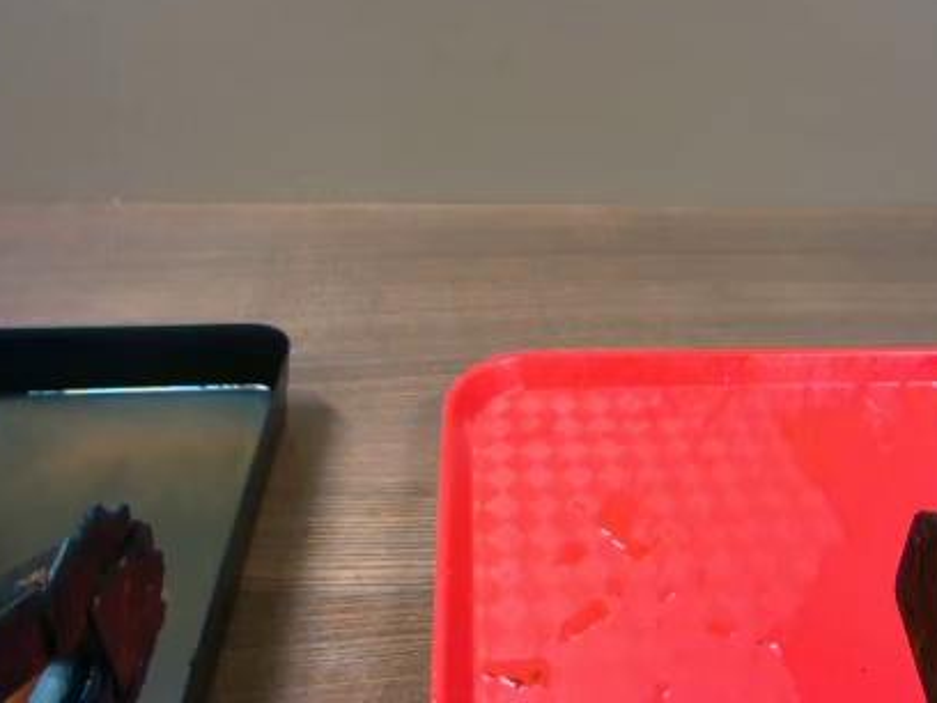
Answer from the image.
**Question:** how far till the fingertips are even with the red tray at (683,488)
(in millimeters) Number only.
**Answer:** 197

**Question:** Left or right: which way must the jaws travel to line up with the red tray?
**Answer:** right

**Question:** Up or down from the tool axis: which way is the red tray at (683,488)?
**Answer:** down

